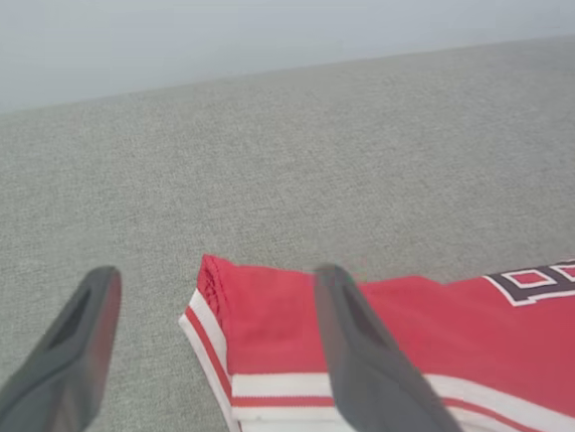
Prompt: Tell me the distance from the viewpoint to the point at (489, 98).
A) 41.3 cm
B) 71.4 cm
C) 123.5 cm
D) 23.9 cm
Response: A) 41.3 cm

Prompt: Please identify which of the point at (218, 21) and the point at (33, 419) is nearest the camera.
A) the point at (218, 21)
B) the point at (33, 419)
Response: B) the point at (33, 419)

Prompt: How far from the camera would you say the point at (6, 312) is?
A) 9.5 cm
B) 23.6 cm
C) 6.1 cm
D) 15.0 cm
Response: B) 23.6 cm

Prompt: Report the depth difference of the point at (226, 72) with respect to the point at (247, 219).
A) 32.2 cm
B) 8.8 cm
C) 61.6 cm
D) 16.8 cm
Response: A) 32.2 cm

